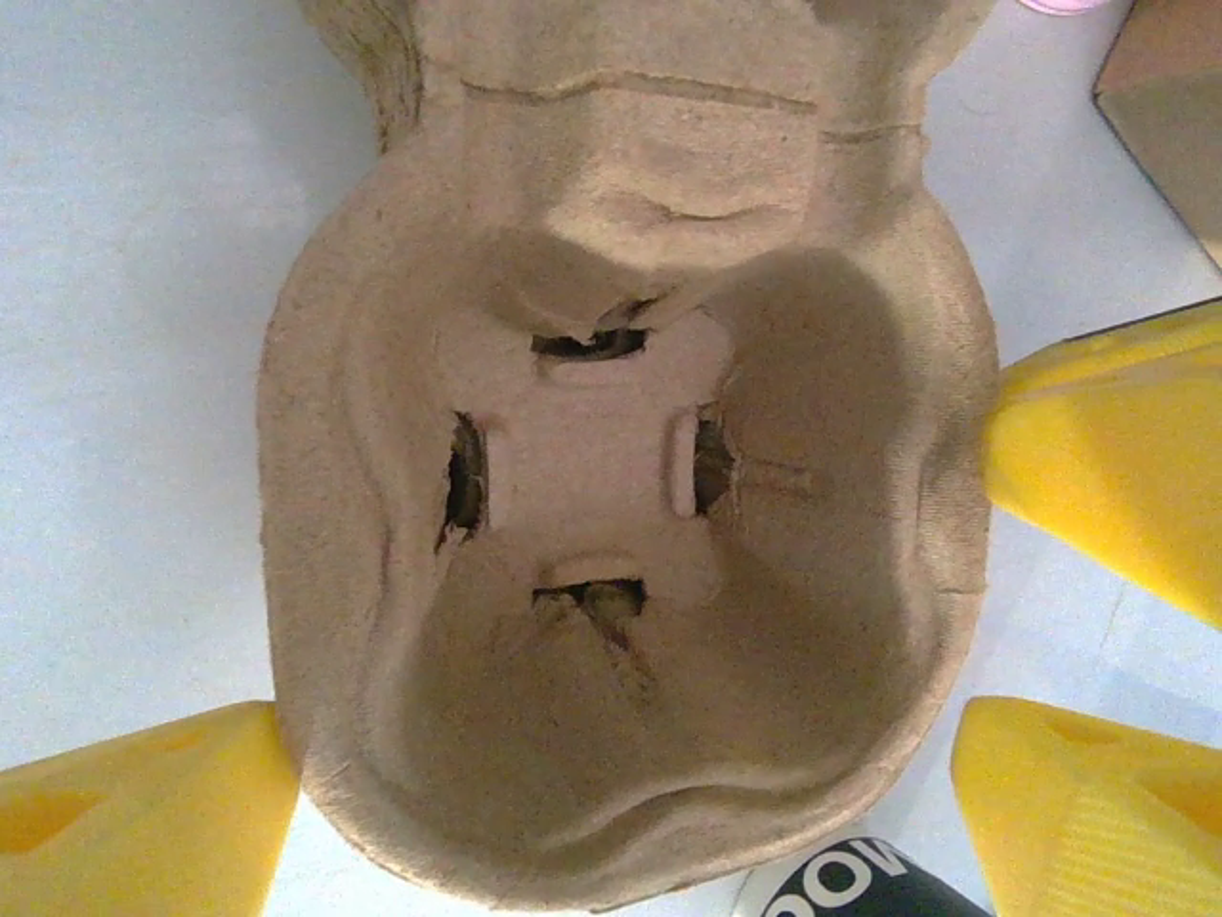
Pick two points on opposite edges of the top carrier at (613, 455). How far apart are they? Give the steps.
True size ≈ 9.3 cm
Edge pixels: (260, 455), (978, 455)
Size in pixels = 978 - 260 = 718 px
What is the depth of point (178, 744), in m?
0.079
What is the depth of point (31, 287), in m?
0.129
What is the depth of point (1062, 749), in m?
0.074
